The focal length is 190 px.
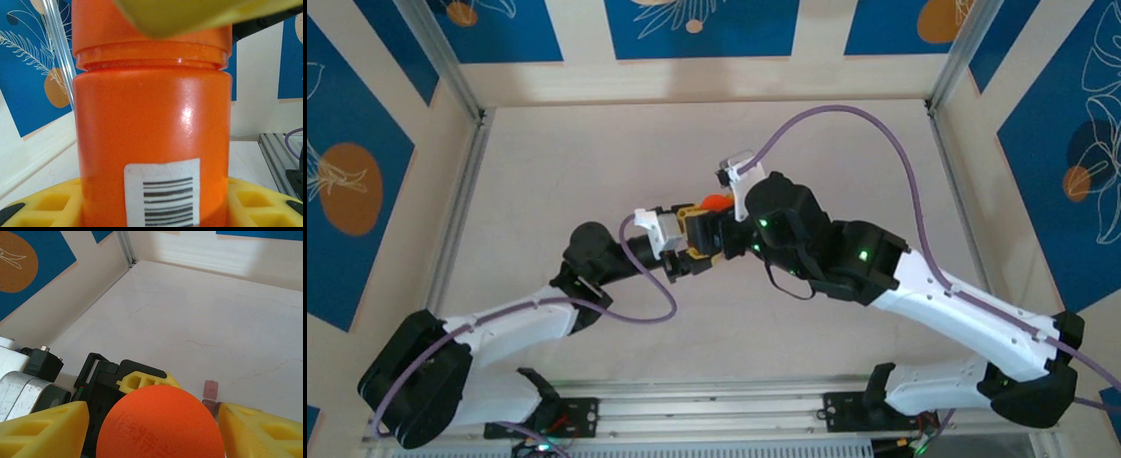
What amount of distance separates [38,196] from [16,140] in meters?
0.64

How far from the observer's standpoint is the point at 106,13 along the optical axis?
0.05m

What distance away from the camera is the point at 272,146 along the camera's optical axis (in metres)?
0.56

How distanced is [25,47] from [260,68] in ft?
2.53

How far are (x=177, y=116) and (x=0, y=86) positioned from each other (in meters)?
0.67

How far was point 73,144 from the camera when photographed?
31.69 inches

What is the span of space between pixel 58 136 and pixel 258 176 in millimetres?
696

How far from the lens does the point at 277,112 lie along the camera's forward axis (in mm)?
610

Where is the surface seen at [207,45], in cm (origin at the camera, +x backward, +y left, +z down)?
(-5.4, -1.6, -2.0)

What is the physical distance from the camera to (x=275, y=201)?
61 millimetres

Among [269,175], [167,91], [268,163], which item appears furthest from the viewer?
[268,163]

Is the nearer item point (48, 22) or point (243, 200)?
point (243, 200)

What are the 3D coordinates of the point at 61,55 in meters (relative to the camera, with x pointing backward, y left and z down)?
(-0.747, 0.366, -0.233)

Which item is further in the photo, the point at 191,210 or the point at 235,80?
the point at 235,80

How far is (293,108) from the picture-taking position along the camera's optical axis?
1.944 feet

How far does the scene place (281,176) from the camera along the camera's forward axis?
447 mm

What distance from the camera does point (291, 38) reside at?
52.8cm

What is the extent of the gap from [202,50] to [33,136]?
28.53 inches

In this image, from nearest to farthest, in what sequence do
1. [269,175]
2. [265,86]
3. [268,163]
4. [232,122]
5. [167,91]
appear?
[167,91] < [269,175] < [268,163] < [265,86] < [232,122]

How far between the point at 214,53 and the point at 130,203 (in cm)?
5.1

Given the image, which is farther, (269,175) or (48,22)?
(48,22)

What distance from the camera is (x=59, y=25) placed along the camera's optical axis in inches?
27.97

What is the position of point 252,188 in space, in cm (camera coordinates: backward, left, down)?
(-6.9, -3.8, 2.8)
